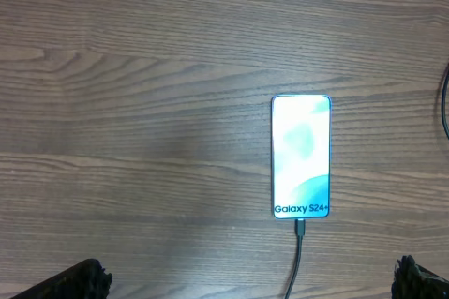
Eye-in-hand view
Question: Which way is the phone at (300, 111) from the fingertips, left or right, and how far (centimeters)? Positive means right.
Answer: 6

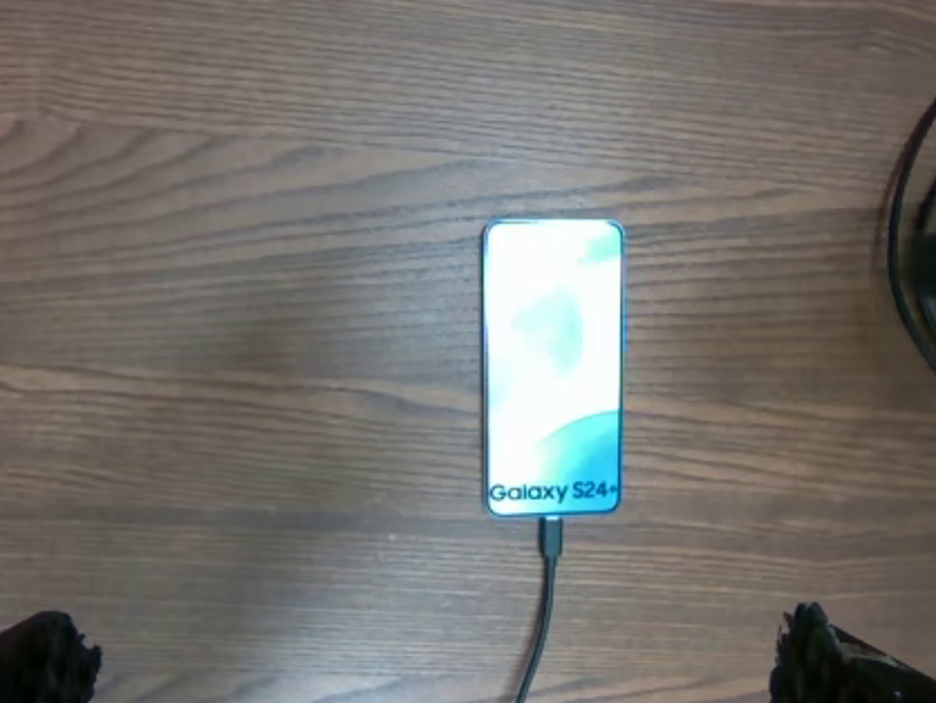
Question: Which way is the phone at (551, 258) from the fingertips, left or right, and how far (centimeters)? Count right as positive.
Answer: 6

